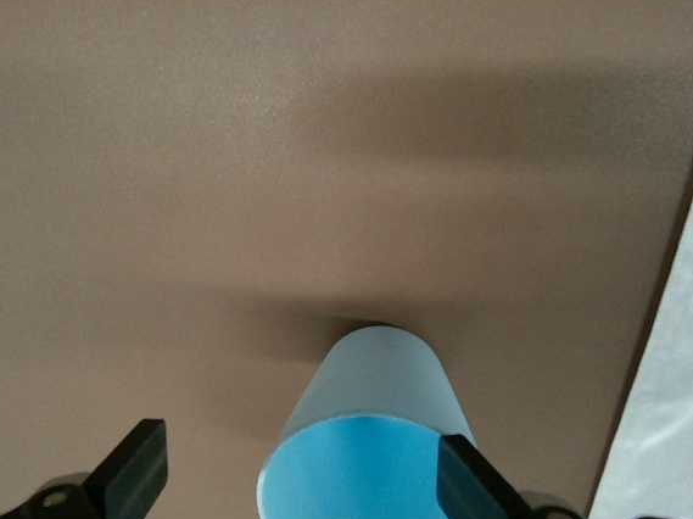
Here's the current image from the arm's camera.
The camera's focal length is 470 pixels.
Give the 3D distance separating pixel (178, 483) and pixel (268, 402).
7.8 cm
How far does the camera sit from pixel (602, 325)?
20.6 cm
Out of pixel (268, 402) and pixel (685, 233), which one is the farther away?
pixel (268, 402)
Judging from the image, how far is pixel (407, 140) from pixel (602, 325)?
11.7 cm
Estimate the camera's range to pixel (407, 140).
19.1 cm
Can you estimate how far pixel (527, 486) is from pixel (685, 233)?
13.9 cm
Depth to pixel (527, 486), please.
23.5 cm
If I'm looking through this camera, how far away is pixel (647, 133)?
18.2 cm
